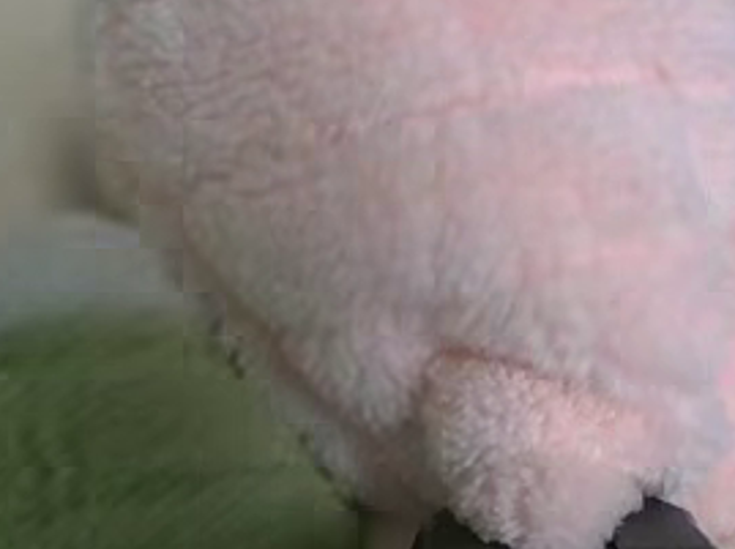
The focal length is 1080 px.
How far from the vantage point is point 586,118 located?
0.079 m

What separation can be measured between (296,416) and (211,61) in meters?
0.028

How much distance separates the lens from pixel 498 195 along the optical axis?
0.076 meters

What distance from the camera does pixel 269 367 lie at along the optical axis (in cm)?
8.6

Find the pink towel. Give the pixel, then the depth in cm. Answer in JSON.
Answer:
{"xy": [583, 176], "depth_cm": 7.8}

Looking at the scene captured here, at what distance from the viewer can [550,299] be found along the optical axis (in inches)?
2.96

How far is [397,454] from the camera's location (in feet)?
0.264

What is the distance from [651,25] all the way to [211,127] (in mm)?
34

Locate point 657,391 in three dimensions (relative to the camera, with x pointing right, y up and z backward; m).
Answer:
(0.022, -0.009, -0.079)

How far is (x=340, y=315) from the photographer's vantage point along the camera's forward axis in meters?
0.080

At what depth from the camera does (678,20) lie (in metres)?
0.087

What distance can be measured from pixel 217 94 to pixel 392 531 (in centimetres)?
3.5

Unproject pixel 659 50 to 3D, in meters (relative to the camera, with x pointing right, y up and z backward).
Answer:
(0.023, 0.017, -0.085)

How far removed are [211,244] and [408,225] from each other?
0.63 inches

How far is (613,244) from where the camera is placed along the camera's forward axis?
0.078 m
